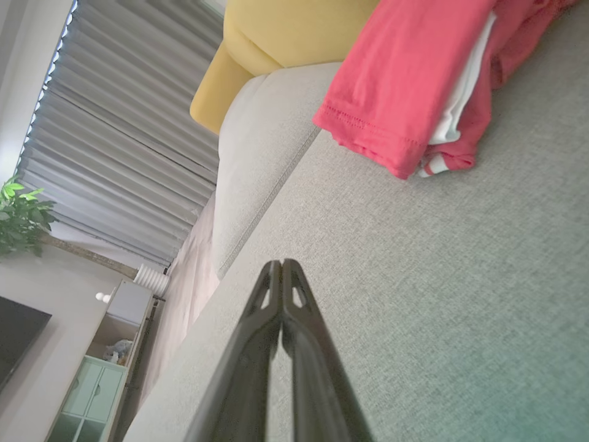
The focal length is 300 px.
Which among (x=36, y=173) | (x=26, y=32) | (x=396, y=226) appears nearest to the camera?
(x=396, y=226)

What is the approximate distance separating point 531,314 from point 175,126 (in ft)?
12.300

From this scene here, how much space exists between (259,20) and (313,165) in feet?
2.910

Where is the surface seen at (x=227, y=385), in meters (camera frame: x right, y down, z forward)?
(-0.013, 0.033, 0.057)

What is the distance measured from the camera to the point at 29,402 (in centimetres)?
178.8

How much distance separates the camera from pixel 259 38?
50.27 inches

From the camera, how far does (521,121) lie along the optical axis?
0.523 ft

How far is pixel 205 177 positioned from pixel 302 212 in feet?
11.786

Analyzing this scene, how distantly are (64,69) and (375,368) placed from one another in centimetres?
404.0

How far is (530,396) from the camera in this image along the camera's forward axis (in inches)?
4.13

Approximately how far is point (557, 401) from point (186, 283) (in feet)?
8.892

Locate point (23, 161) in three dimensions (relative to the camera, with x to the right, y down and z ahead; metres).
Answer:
(-3.037, -0.674, 3.211)

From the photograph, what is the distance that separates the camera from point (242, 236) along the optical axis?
633mm

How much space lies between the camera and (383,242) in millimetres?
193

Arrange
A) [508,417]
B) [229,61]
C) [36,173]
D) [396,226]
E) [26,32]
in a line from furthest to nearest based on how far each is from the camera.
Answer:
[36,173], [26,32], [229,61], [396,226], [508,417]

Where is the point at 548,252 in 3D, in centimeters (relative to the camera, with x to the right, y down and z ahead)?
(10.1, 1.3, 12.2)

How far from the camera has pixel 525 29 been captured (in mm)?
159

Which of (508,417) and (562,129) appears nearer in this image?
(508,417)

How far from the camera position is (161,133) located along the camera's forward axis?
11.175 ft

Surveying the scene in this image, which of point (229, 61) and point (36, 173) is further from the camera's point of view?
point (36, 173)

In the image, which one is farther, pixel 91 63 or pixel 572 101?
pixel 91 63

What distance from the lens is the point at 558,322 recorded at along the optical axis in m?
0.109

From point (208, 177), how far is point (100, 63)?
1.556 meters
